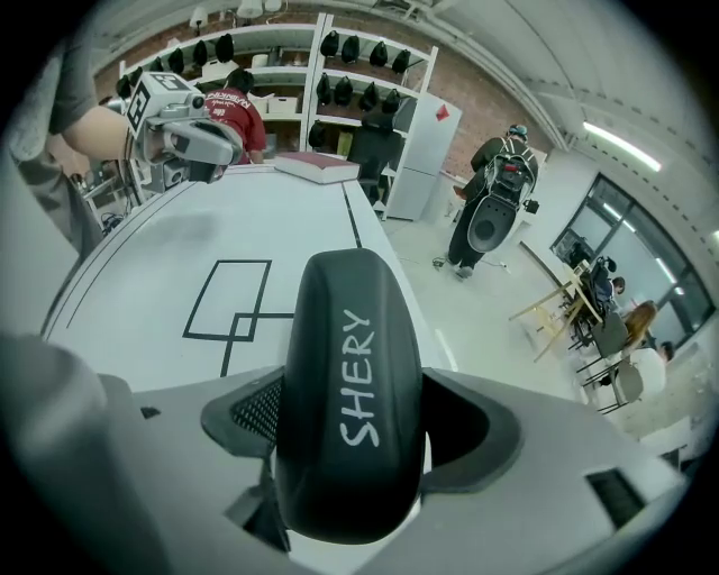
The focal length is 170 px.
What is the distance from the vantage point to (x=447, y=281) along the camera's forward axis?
1579mm

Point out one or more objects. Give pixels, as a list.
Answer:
- black glasses case (351, 394)

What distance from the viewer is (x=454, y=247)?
158.7cm

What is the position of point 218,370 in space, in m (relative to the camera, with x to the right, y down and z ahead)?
(-0.104, 0.064, 0.097)

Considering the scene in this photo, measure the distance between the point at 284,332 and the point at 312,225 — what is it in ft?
0.584

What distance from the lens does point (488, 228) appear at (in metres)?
1.196

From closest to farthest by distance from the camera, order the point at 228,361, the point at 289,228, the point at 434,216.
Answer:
1. the point at 228,361
2. the point at 289,228
3. the point at 434,216

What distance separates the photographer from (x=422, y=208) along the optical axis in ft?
6.878

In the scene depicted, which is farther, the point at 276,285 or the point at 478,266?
the point at 478,266

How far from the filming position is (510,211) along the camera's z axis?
1065 mm

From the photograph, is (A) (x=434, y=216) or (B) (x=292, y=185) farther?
(A) (x=434, y=216)

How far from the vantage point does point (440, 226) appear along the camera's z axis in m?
2.427

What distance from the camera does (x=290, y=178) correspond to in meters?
0.396

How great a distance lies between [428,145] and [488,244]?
4.032 feet

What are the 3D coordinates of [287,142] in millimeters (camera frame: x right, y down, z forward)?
(-842, -1666, 1552)

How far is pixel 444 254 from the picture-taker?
189.7 centimetres

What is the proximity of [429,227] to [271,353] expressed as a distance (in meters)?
2.586

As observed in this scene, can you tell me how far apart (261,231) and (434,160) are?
2.170m
